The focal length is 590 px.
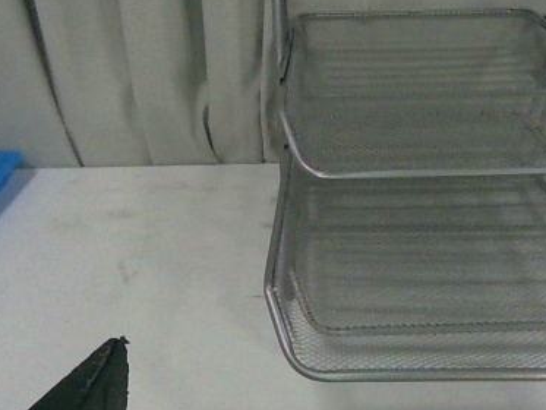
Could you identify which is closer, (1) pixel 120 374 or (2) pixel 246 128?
(1) pixel 120 374

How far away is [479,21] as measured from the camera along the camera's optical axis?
628 millimetres

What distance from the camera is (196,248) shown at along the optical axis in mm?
605

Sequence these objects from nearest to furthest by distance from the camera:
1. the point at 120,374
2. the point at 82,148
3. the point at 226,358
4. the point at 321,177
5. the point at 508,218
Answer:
the point at 120,374
the point at 321,177
the point at 226,358
the point at 508,218
the point at 82,148

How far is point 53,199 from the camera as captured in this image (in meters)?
0.708

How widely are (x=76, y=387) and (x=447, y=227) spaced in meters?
0.535

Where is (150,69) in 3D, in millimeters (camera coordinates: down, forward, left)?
(-149, 650, 135)

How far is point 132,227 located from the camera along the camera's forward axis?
646 mm

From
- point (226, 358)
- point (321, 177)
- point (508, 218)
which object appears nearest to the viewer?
point (321, 177)

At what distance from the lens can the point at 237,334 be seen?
0.485m

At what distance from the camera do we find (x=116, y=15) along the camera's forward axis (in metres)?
0.638

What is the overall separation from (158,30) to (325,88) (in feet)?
0.647

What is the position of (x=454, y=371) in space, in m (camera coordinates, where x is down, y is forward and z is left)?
(0.085, 0.293, -0.093)

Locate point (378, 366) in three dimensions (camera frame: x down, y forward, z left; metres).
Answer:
(0.084, 0.299, -0.055)

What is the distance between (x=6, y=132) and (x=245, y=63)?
301 millimetres

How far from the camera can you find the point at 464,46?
2.114 feet

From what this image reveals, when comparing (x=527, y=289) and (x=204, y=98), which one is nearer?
(x=527, y=289)

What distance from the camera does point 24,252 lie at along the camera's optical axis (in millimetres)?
615

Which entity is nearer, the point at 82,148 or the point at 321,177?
the point at 321,177

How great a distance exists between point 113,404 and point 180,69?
0.606 metres

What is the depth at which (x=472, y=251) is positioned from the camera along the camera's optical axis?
0.546 m

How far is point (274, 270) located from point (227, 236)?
1.017 feet

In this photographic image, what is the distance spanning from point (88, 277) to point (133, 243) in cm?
6.5
